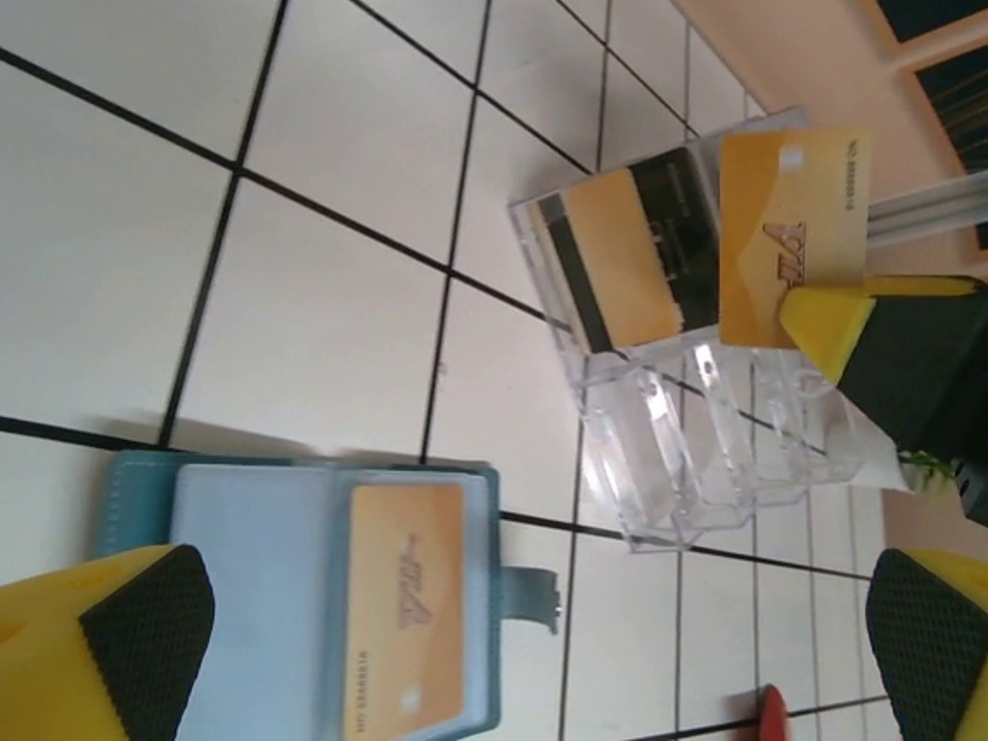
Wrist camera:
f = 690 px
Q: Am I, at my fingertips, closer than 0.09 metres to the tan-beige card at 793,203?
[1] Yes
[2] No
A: 2
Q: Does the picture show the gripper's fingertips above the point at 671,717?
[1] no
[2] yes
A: 2
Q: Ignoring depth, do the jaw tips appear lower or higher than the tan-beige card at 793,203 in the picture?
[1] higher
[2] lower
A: 2
